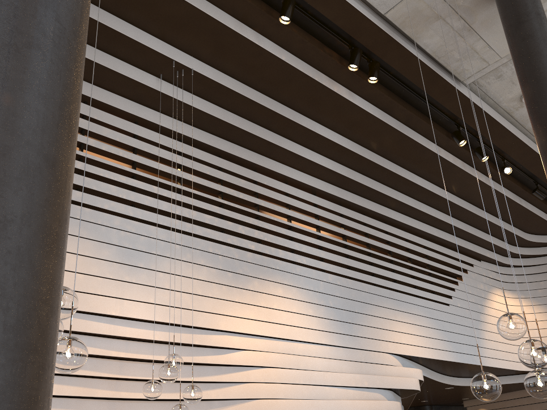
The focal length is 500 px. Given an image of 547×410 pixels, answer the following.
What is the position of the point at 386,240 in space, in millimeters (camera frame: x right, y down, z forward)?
(1940, 621, 8590)

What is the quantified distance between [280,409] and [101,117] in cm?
382

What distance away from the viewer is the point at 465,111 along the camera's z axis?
730cm

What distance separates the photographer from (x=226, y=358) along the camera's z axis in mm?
5390

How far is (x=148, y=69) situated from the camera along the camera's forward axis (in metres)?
5.68

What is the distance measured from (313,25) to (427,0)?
1247 millimetres

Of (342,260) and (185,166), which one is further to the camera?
(342,260)

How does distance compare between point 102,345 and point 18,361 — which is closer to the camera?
point 18,361

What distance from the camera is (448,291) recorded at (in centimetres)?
927

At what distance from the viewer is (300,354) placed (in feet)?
20.0

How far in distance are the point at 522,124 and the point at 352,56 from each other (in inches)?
141

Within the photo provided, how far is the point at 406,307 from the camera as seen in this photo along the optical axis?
8090 millimetres

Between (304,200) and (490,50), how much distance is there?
3.06 m

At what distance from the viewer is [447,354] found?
8.43m

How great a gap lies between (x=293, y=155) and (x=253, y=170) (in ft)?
1.96

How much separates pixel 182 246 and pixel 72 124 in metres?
4.55

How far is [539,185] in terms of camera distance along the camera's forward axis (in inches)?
383

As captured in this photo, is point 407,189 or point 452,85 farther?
point 407,189

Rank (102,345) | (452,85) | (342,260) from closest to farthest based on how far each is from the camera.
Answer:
(102,345) < (452,85) < (342,260)

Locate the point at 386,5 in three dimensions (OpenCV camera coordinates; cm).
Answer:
(122, -213, 565)

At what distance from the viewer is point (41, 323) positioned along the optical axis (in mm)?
811

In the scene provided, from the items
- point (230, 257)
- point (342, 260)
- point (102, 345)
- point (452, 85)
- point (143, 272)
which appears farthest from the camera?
point (342, 260)

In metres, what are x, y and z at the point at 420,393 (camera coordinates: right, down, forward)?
(3.53, 4.51, 11.61)
